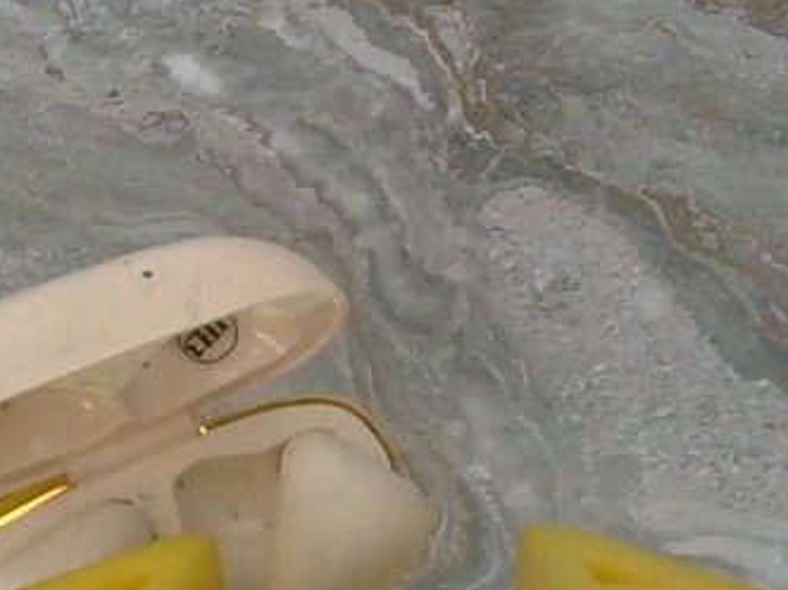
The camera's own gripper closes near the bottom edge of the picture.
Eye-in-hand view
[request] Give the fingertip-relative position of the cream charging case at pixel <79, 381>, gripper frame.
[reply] 2.8 cm left / 1.9 cm up / 0.7 cm forward
